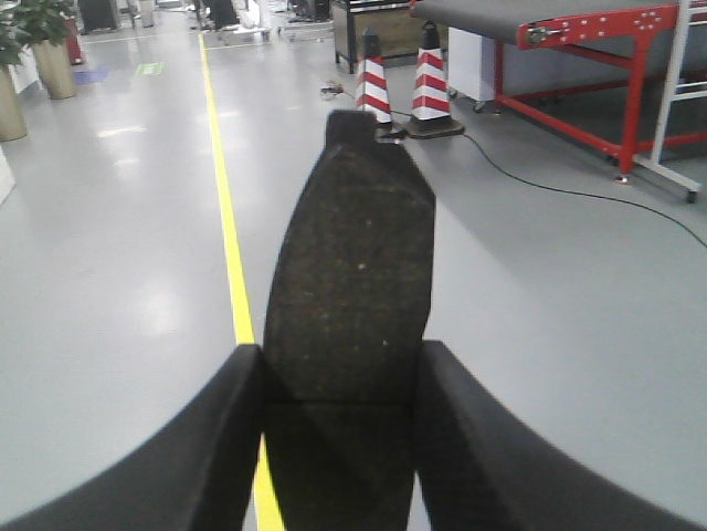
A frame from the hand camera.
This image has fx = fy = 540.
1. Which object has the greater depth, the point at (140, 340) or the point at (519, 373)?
point at (140, 340)
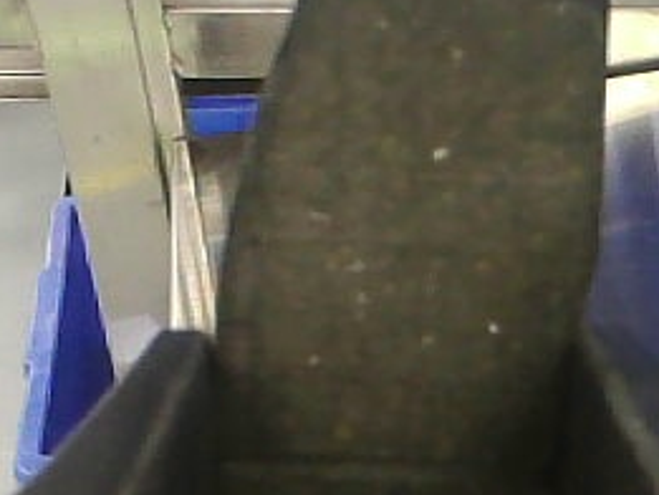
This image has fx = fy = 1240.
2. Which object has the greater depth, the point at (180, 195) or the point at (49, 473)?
point at (180, 195)
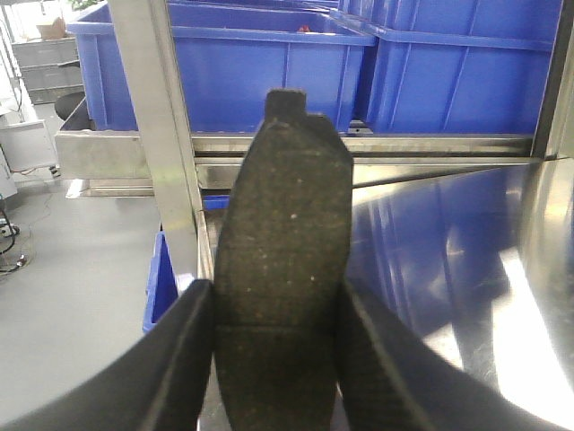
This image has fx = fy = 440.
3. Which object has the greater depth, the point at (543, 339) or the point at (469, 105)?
point at (469, 105)
